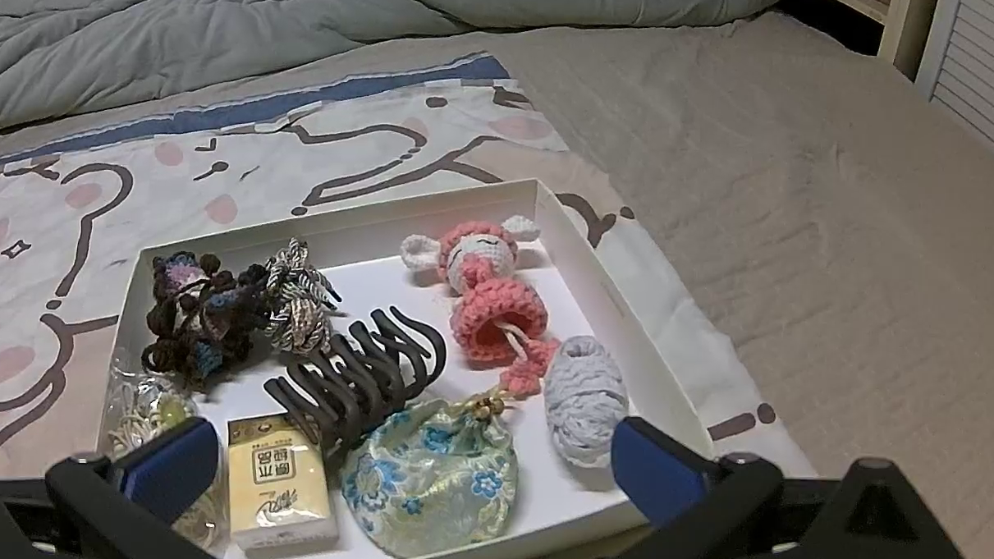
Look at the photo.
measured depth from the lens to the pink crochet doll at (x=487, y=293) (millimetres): 366
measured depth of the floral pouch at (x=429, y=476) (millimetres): 297
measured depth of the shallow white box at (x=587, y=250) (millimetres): 401
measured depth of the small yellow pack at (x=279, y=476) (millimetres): 301
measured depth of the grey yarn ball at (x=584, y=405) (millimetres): 307
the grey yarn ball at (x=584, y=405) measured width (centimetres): 4.6
